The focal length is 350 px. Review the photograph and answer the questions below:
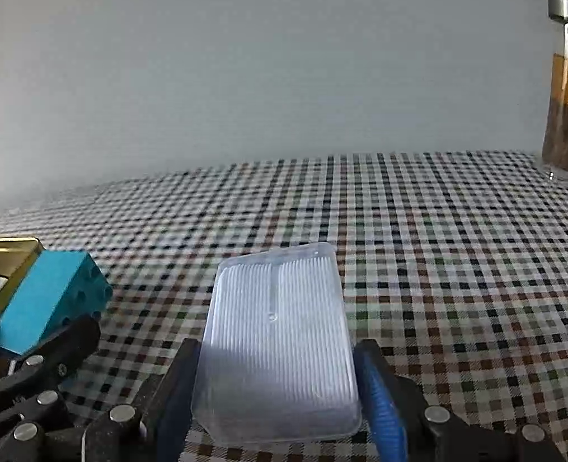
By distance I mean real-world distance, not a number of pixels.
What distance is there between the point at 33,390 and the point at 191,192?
277mm

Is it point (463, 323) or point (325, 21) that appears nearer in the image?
point (463, 323)

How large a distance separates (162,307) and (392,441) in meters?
0.176

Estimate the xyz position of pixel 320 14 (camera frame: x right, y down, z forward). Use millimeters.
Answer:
(38, -222, 300)

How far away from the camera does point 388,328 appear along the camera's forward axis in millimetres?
177

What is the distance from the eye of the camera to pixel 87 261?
0.148 metres

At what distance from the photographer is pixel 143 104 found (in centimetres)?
36.7

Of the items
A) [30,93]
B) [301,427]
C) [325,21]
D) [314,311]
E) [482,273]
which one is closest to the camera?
[301,427]

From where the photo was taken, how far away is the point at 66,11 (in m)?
0.295

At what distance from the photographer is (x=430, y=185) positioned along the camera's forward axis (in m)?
0.303

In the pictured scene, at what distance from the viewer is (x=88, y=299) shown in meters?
0.147

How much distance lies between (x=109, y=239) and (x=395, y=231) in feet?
0.825

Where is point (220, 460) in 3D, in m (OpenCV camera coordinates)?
(-0.028, 0.100, 0.125)

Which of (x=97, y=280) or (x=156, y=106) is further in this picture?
(x=156, y=106)

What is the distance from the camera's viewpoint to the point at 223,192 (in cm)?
33.7

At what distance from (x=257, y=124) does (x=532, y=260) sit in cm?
30.5

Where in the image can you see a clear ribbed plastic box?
[279, 343]

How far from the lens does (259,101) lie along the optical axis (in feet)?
1.180
